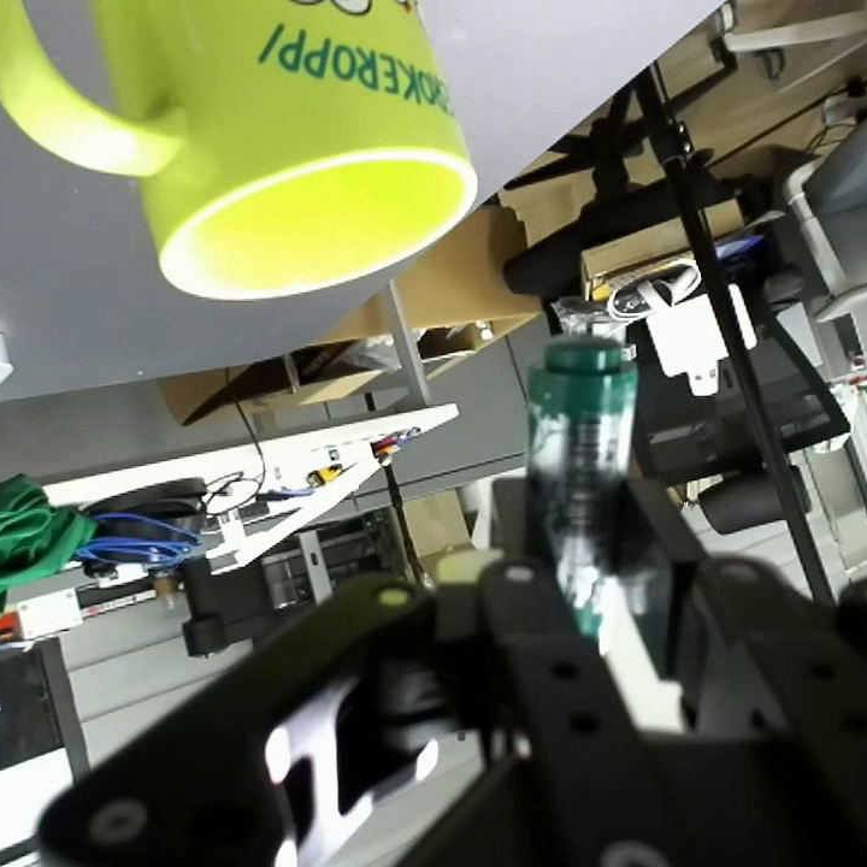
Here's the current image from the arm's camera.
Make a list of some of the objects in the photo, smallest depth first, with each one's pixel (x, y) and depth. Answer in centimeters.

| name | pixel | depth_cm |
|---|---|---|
| blue cable | [169, 554] | 150.5 |
| cardboard box | [631, 258] | 193.0 |
| cardboard box | [455, 292] | 214.5 |
| cardboard box | [438, 529] | 324.5 |

